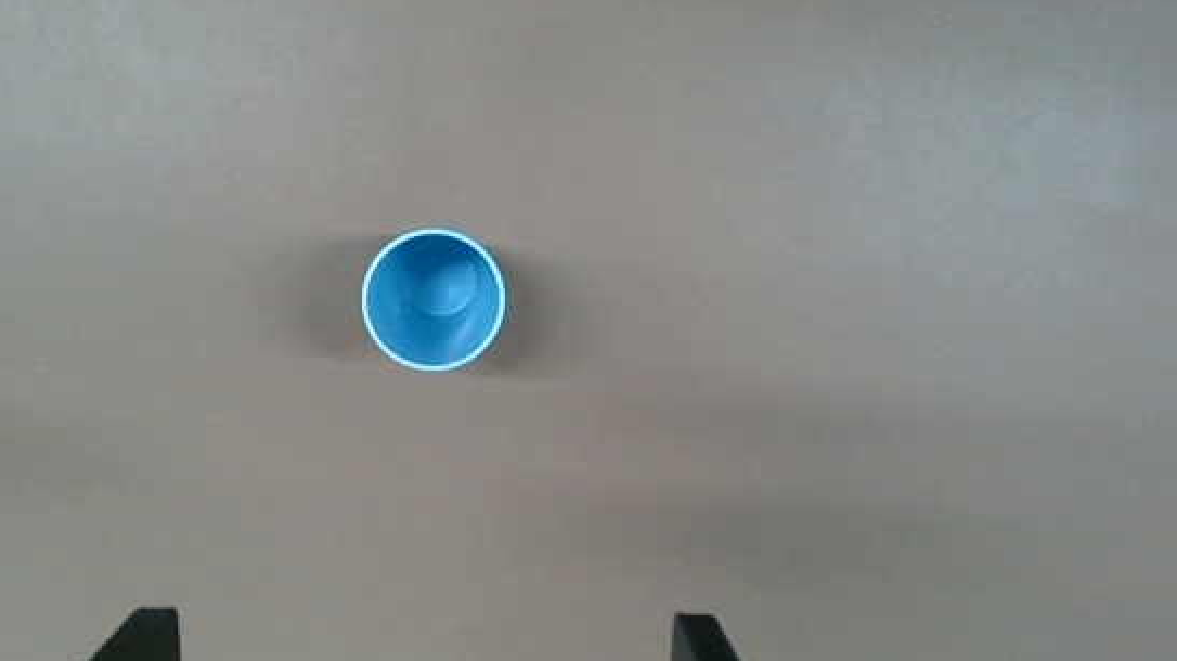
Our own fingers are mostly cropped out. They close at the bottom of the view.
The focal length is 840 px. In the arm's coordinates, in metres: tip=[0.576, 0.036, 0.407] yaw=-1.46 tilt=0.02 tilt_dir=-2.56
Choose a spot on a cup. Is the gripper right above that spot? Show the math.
Cup: pixel (434, 302)
Going straight down, the gripper lands at: (459, 354)
Offset right in the picture ≈ -0.017 m
Offset up in the picture ≈ 0.022 m
Picture right, in the arm's axes = (cos(yaw), sin(yaw)) = (cos(-1.46), sin(-1.46)) = (0.111, -0.994)
Picture up, in the arm's axes = (-sin(yaw), cos(yaw)) = (0.994, 0.111)
Move = offset right * picture right + offset up * picture up = -0.017 * (0.111, -0.994) + 0.022 * (0.994, 0.111) = (0.020, 0.019) m
New position = tip + move = (0.576, 0.036) + (0.020, 0.019) = (0.596, 0.055) m
Length of the move = sqrt(0.020^2 + 0.019^2) = 0.028 m
Lined up (within 0.02 m)? 0.028 >= 0.02, so no
